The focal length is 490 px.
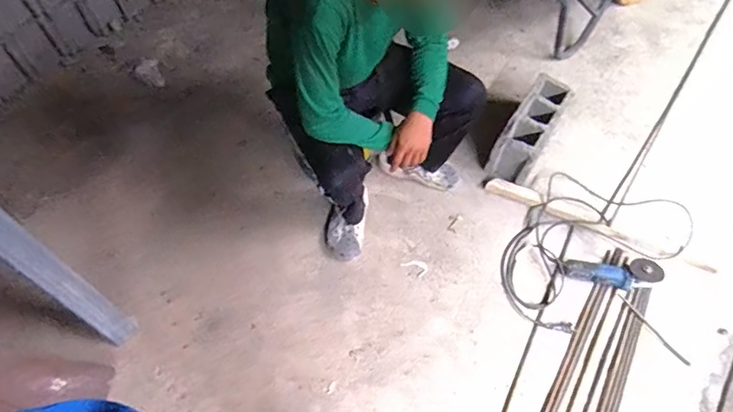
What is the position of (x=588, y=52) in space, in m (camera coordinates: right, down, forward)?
(0.941, -0.650, 2.059)

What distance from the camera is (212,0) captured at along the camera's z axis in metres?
2.134

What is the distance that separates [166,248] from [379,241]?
0.668 m

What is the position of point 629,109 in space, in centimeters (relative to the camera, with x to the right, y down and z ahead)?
(104.0, -38.1, 191.9)

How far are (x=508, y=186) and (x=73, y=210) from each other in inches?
55.75

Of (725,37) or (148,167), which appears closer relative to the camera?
(148,167)

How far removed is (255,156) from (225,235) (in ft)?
1.026

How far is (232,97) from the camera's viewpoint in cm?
192.2

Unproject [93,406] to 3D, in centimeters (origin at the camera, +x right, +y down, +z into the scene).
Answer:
(-19.3, 14.2, 34.8)

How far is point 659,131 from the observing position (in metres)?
1.832

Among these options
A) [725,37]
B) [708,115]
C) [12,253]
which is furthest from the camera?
[725,37]

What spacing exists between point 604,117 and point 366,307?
1.217 m

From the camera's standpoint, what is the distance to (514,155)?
1615mm

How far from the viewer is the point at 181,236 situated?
1571mm

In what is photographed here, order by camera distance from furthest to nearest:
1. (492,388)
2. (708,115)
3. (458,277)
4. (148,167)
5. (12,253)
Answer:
(708,115)
(148,167)
(458,277)
(492,388)
(12,253)

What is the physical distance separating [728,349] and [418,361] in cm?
93.2

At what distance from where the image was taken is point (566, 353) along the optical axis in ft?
4.660

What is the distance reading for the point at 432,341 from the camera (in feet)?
4.661

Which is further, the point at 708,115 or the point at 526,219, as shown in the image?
the point at 708,115

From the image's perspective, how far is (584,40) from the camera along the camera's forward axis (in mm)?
2055

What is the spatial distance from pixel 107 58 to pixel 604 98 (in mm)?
1938

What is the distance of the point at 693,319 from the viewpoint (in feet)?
4.842

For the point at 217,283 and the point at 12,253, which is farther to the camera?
the point at 217,283
